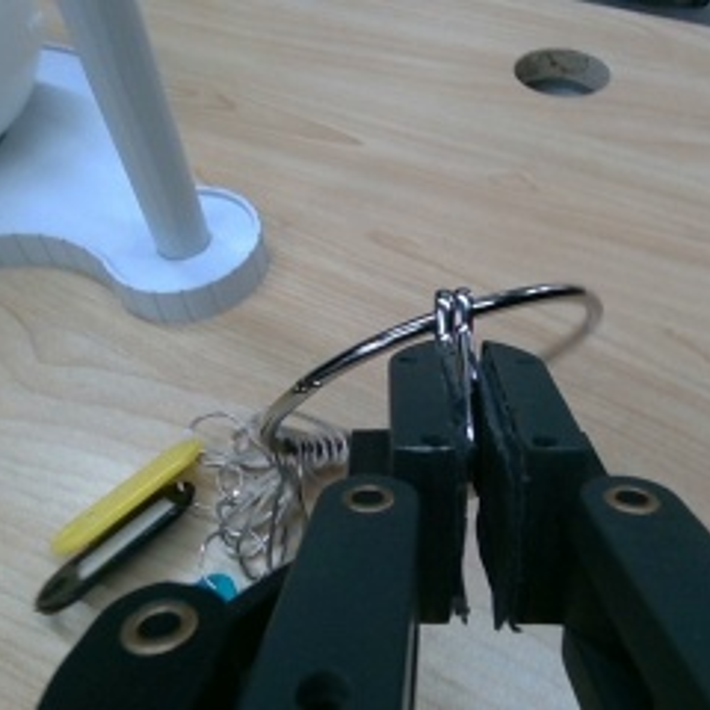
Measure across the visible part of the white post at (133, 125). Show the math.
Physical size ≈ 1.7 cm
Opposite edges: (114, 133), (166, 113)
Apparent size = √((166 - 114)² + (133 - 113)²) = 56 px
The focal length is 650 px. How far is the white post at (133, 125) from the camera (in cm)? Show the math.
Depth = focal length × physical size / apparent size = 650 × 1.7 / 56 = 19.7 cm
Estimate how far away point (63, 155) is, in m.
0.27
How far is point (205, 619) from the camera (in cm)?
5.7
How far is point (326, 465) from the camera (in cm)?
19.2
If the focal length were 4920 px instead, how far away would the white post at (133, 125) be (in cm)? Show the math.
Depth = focal length × physical size / apparent size = 4920 × 1.7 / 56 = 149.4 cm
